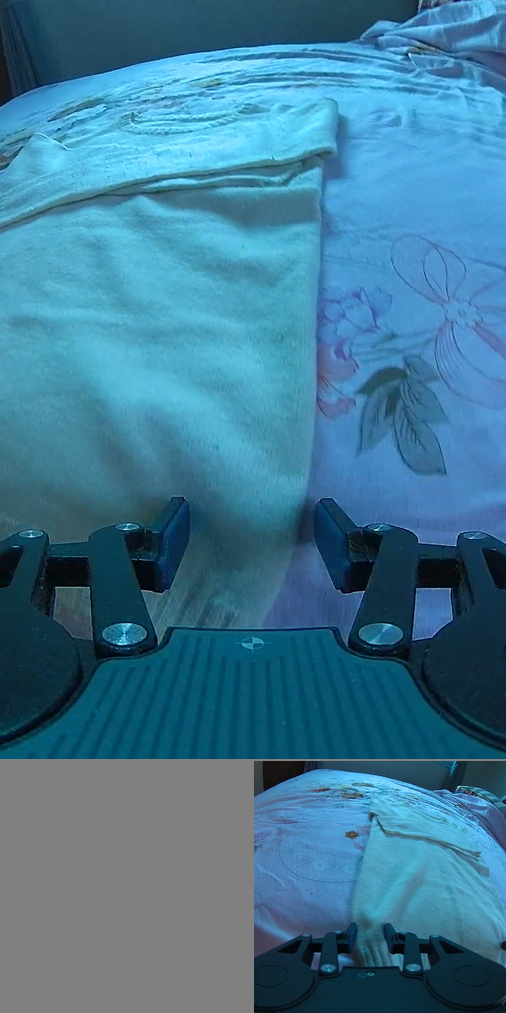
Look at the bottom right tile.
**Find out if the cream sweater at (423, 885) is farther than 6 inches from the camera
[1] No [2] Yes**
2

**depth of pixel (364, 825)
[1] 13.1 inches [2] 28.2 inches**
1

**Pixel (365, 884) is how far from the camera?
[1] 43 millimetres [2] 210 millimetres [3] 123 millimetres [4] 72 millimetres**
2

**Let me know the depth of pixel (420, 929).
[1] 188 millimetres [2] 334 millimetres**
1

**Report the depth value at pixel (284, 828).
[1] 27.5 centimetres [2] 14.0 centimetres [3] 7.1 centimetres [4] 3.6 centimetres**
1

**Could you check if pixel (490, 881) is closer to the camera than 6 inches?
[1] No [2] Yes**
1

